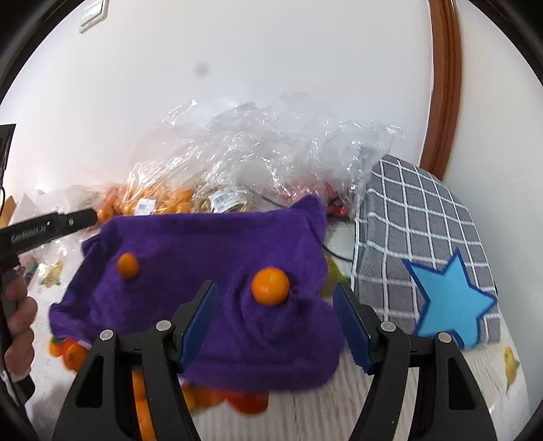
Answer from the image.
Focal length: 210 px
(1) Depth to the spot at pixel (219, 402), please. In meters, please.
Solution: 0.136 meters
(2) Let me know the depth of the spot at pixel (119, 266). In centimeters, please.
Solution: 22.2 centimeters
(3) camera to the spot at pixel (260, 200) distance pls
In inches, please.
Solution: 12.5 inches
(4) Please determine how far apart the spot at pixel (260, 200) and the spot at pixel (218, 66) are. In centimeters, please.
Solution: 27.2 centimeters
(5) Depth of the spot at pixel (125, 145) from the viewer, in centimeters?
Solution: 35.0 centimeters
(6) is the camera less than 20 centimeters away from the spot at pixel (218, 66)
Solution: nope
